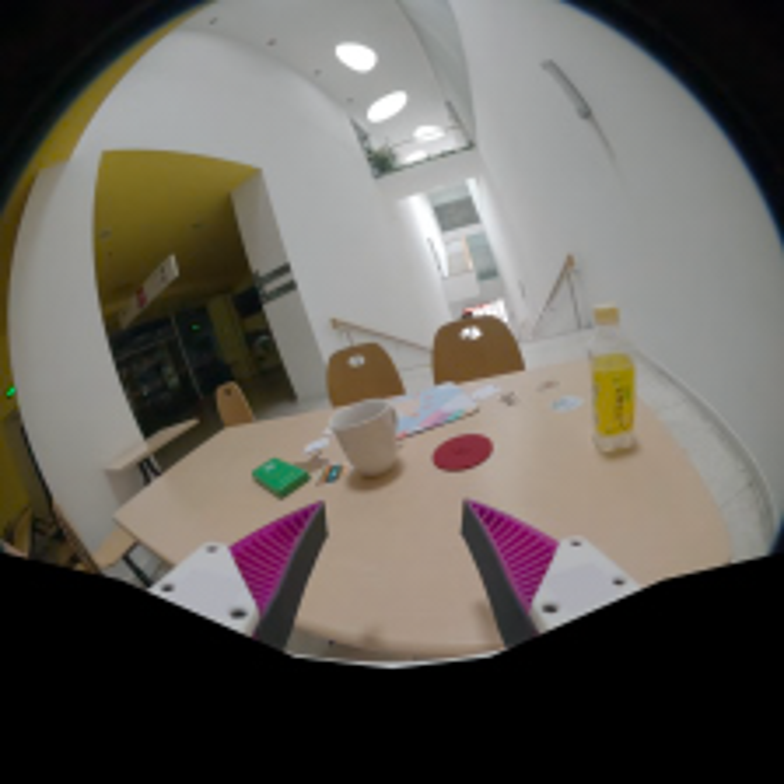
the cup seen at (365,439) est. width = 7.9 centimeters
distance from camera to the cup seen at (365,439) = 41.7 centimeters
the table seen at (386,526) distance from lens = 33.6 centimeters
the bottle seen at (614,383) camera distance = 27.0 centimeters
